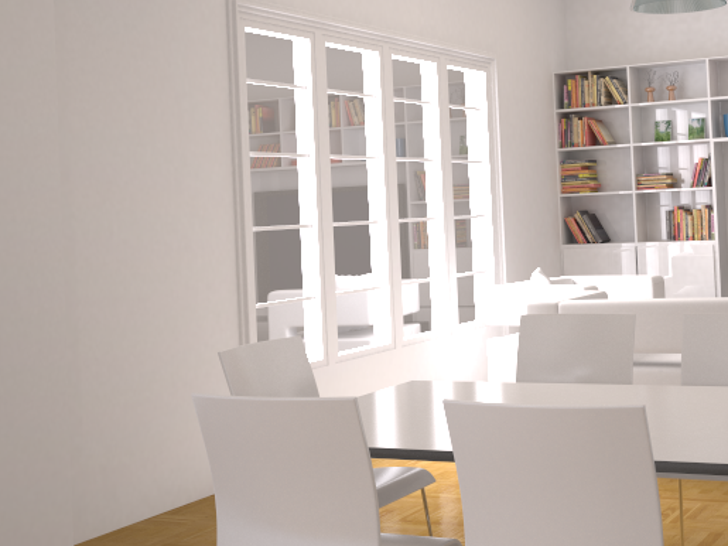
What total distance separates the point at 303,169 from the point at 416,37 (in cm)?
160

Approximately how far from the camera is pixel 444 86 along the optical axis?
8.67 meters

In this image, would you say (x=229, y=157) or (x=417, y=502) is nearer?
(x=417, y=502)

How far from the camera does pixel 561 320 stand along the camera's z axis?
4.89m

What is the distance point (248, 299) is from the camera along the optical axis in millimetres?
6597

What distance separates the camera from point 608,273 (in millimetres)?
10287

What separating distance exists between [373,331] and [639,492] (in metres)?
5.23

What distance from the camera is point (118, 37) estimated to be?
5.81 m

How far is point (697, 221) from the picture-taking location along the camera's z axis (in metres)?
9.95

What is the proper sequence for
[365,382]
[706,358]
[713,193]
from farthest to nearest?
[713,193]
[365,382]
[706,358]

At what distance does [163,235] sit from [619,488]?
12.4 feet

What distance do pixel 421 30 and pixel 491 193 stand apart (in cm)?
151

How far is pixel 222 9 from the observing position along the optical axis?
6490 mm

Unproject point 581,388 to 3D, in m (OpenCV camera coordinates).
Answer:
(0.75, 0.39, 4.28)

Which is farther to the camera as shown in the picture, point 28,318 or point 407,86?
point 407,86

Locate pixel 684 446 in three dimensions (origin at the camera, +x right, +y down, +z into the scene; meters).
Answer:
(0.82, 0.44, 3.18)

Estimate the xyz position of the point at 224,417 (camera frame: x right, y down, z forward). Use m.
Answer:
(-0.34, 0.35, 3.15)

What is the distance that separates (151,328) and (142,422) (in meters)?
0.43

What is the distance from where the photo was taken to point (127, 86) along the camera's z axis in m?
5.87

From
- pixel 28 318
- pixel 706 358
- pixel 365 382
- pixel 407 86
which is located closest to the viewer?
pixel 706 358

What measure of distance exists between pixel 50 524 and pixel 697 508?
2.71 metres

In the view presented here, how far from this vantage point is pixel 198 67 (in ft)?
20.7

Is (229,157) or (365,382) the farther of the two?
(365,382)
